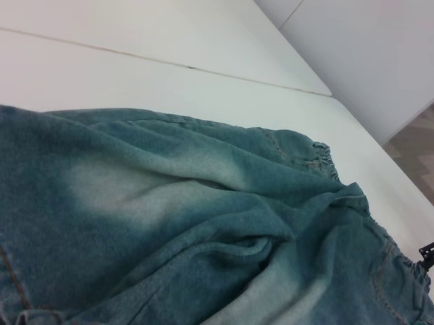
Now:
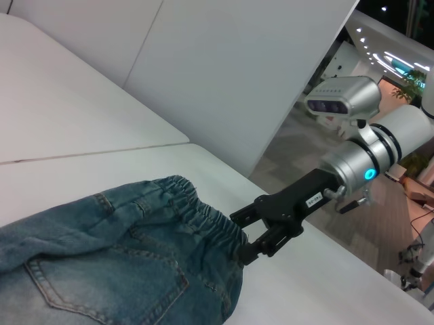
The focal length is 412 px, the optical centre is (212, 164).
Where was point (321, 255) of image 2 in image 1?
out of view
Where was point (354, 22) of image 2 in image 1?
out of view
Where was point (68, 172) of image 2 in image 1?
[227, 89]
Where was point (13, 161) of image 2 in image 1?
[188, 66]
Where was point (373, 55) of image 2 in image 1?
out of view
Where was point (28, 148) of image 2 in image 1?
[199, 59]
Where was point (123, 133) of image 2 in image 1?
[274, 70]
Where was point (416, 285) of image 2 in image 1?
out of view
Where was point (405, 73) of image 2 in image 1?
out of view
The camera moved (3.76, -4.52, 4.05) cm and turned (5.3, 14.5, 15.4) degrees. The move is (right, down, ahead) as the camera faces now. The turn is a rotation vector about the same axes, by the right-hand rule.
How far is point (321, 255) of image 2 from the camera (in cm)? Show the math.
Same point in image 1: out of view, so can't triangulate
Depth by eye ≈ 71.1 cm
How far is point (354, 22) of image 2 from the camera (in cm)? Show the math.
Same point in image 1: out of view, so can't triangulate
Depth by eye ≈ 590.8 cm
